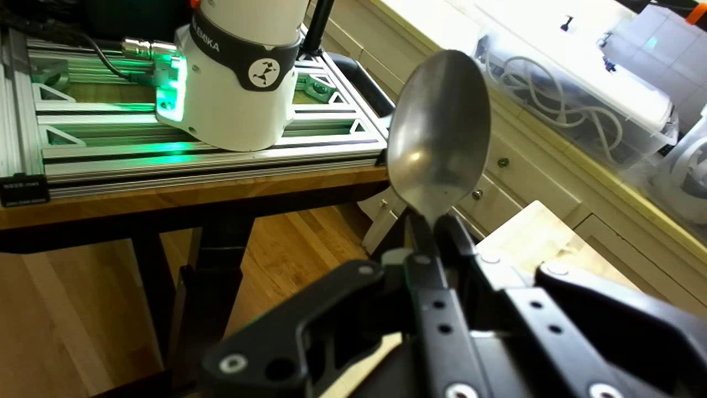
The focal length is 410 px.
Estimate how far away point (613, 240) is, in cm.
106.0
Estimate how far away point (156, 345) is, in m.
1.219
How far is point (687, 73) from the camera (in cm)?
124.7
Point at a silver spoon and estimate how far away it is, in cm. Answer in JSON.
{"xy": [438, 130], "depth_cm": 16.6}
